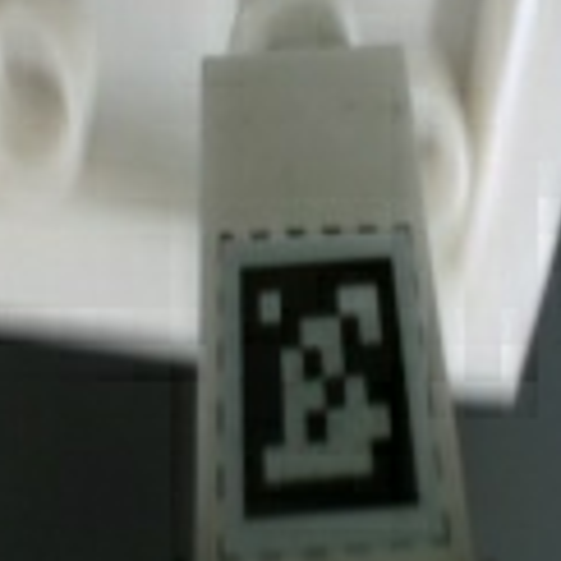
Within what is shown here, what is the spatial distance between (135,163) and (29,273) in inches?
1.49

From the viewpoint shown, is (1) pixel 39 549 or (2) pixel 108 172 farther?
(1) pixel 39 549

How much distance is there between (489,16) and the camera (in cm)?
21.5

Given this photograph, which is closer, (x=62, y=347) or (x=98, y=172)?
(x=98, y=172)

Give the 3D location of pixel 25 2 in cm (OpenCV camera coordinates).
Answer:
(-7.4, -4.5, 21.0)

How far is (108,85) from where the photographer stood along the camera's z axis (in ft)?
0.76

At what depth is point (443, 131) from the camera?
0.22m

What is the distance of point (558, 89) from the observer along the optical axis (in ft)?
0.68

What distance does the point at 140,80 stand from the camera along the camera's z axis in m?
0.23

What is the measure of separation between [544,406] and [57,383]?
0.19m

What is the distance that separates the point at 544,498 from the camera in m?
0.30

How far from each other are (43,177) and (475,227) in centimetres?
13.0

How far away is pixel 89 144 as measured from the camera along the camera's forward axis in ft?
0.78

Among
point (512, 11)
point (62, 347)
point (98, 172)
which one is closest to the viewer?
point (512, 11)

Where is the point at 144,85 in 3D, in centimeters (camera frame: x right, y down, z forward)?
(-4.4, -3.5, 23.3)

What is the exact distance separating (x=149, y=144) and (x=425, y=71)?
0.09 metres

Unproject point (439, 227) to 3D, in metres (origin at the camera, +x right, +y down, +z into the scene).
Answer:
(0.049, -0.009, 0.225)

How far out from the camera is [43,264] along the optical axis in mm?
223

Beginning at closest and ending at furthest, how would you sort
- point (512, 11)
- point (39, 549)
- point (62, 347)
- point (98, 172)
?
1. point (512, 11)
2. point (98, 172)
3. point (62, 347)
4. point (39, 549)

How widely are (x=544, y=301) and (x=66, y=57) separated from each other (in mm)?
175

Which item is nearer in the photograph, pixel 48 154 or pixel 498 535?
pixel 48 154

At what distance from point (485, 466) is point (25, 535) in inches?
7.44

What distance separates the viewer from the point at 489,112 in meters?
0.21
